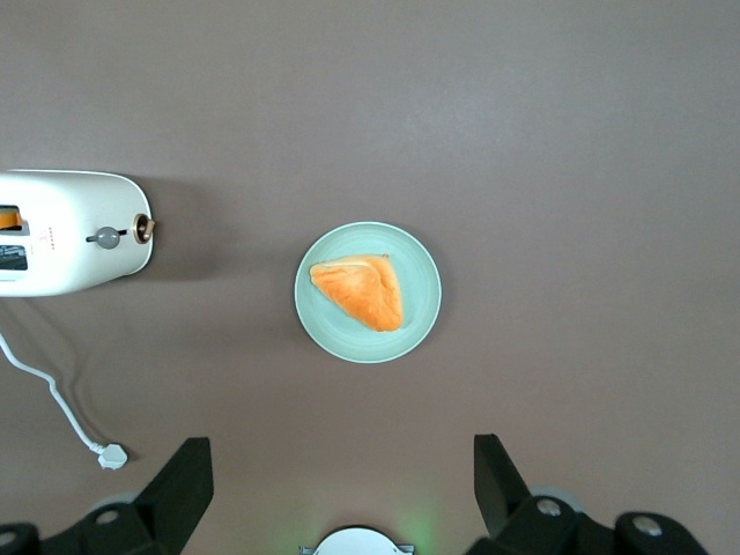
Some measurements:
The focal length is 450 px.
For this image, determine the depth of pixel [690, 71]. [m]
0.565
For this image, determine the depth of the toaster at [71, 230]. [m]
0.456
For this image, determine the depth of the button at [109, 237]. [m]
0.481
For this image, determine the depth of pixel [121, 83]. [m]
0.571
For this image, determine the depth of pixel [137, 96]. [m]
0.574
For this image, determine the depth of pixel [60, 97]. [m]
0.575
